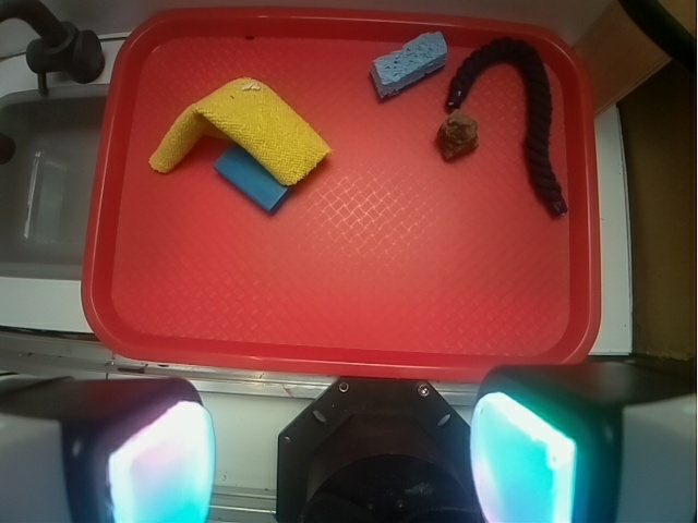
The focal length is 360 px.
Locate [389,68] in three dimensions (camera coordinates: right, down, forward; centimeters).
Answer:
(4.8, -16.3, 28.9)

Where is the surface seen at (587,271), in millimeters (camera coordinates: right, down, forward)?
(207, 4, 280)

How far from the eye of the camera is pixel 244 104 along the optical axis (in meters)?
0.263

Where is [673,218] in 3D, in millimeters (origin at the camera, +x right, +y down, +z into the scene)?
(267, -38, 255)

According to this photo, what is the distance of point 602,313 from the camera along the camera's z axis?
289 mm

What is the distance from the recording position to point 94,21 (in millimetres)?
312

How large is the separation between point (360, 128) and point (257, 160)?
0.094 meters

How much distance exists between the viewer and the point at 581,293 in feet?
0.925

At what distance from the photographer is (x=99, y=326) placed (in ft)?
0.919

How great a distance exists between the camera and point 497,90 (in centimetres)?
30.6

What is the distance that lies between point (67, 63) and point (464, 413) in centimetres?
45.3

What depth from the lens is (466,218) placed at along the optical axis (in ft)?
0.971

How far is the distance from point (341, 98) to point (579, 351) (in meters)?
0.286

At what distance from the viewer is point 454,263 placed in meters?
0.293

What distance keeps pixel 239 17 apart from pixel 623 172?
1.207ft

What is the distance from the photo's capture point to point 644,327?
0.924 ft

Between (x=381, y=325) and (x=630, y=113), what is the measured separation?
0.291m

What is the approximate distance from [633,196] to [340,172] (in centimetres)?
25.6
